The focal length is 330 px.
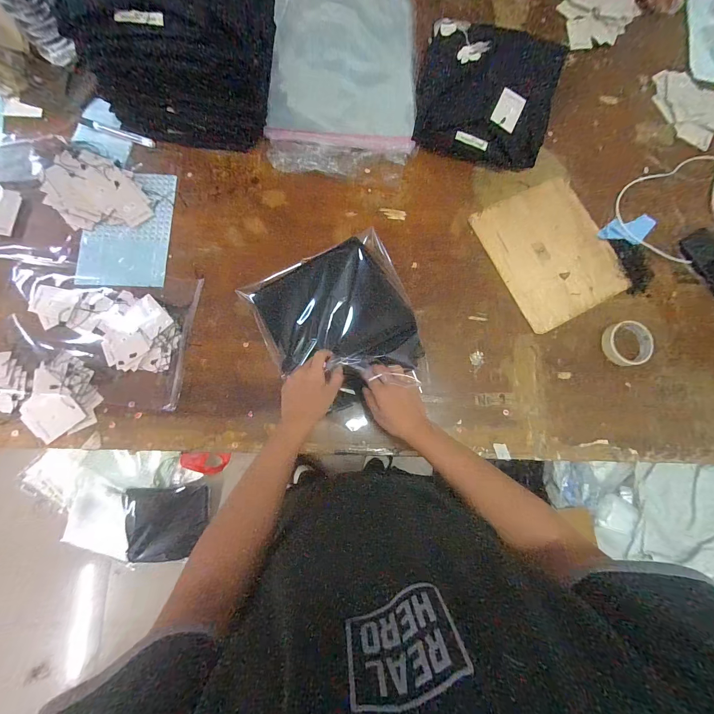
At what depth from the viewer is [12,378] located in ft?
1.854

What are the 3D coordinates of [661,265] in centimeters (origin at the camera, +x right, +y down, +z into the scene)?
(63.3, -19.0, 68.8)

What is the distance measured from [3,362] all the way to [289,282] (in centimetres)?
50.7

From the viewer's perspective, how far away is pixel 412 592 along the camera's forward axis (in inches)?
9.30

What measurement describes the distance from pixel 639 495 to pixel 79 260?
167.5 centimetres

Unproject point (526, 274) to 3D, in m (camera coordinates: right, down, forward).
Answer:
(0.350, -0.171, 0.683)

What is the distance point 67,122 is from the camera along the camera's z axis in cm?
66.0

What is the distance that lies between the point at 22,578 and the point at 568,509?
2.346 m

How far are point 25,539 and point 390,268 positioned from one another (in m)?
2.086

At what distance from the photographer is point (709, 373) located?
667 mm

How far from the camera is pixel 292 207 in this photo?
662 millimetres

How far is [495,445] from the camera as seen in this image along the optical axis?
0.622 m

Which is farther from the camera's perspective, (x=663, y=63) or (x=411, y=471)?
(x=663, y=63)

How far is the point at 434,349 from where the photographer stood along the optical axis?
2.103 ft

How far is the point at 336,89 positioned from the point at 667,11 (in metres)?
0.806

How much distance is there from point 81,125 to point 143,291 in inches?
14.23

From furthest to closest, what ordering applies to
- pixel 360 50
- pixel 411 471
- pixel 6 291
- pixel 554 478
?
pixel 554 478
pixel 360 50
pixel 6 291
pixel 411 471

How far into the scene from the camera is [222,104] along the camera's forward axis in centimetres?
60.8

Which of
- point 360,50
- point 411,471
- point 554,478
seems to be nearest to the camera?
point 411,471

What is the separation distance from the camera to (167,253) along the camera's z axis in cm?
63.1

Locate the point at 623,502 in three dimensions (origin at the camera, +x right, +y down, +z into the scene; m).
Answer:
(0.874, 0.477, 1.084)

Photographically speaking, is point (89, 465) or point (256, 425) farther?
point (89, 465)

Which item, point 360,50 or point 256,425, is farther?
point 360,50
